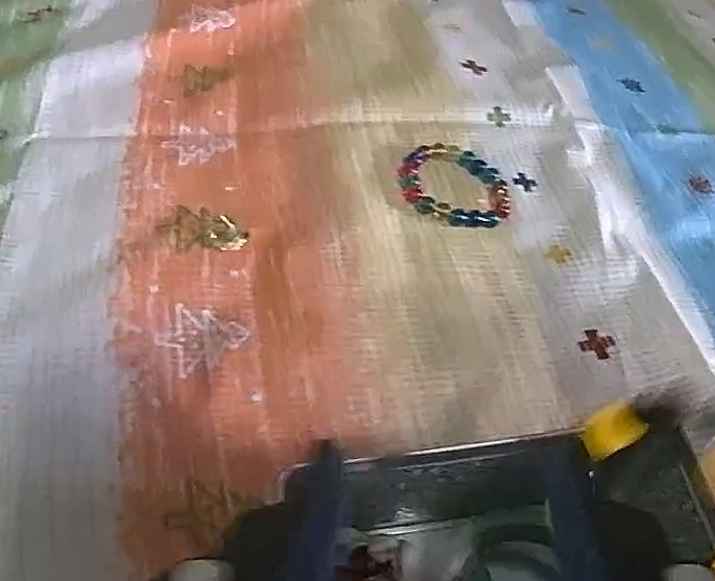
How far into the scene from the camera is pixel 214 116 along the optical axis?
0.378 m

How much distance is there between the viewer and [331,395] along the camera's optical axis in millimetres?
272

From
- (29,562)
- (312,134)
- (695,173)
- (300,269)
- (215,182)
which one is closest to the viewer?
(29,562)

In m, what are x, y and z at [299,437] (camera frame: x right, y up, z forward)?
(-0.025, -0.060, 0.259)

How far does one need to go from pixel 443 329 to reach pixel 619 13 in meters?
0.451

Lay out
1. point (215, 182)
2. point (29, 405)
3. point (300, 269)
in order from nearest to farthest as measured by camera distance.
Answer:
1. point (29, 405)
2. point (300, 269)
3. point (215, 182)

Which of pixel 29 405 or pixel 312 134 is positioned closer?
pixel 29 405

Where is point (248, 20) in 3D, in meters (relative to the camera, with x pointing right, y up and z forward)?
(-0.086, 0.202, 0.450)

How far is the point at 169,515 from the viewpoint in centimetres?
22.8

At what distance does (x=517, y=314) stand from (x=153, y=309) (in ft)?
0.578

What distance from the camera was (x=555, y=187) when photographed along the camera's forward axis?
1.237 ft

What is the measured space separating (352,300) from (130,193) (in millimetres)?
136

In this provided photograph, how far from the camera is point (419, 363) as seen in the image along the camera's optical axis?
0.287m

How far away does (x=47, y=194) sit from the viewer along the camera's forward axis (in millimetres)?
321

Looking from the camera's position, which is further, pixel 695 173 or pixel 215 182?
pixel 695 173

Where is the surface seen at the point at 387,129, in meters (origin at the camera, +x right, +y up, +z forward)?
(0.017, 0.099, 0.386)

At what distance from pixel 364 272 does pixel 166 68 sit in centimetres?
21.1

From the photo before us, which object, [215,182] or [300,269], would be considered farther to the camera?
[215,182]

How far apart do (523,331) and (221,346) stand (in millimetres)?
145

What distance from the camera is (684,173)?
1.341ft

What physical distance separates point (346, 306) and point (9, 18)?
37.4 centimetres

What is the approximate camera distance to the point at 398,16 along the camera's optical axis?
476mm

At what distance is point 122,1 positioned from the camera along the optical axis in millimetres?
451
